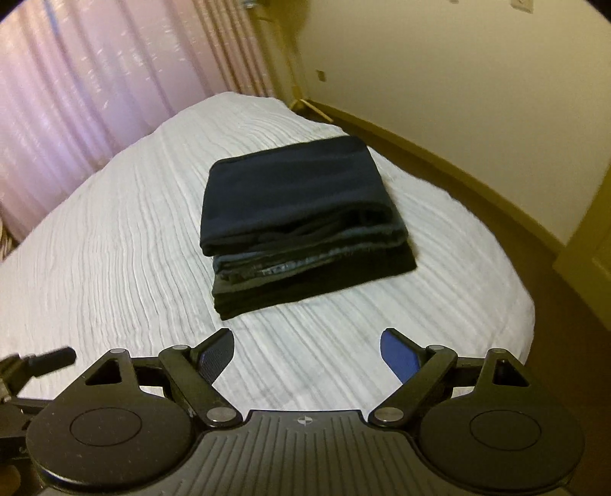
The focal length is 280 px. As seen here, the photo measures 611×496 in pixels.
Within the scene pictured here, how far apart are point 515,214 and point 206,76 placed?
2.02m

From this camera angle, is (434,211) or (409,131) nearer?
(434,211)

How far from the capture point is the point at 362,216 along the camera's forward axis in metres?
0.37

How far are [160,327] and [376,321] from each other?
374mm

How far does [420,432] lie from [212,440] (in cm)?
4.4

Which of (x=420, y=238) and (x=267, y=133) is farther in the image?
(x=267, y=133)

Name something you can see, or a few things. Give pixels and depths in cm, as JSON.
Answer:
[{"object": "cream wall", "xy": [477, 95], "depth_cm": 95.8}]

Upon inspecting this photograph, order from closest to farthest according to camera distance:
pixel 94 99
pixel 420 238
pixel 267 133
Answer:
1. pixel 420 238
2. pixel 267 133
3. pixel 94 99

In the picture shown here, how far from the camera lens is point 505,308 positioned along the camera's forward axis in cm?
36.7

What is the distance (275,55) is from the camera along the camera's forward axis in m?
1.76

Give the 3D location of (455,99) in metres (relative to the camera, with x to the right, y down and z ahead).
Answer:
(0.713, -0.810, 1.080)

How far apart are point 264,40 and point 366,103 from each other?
938 millimetres

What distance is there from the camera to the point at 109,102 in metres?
1.20

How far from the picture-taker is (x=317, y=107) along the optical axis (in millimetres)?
2148

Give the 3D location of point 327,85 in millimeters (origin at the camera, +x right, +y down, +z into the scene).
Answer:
(134, -1391, 1884)

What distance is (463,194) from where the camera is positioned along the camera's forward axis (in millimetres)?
1350

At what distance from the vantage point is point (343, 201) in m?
0.36

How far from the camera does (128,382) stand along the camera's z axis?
0.199 feet
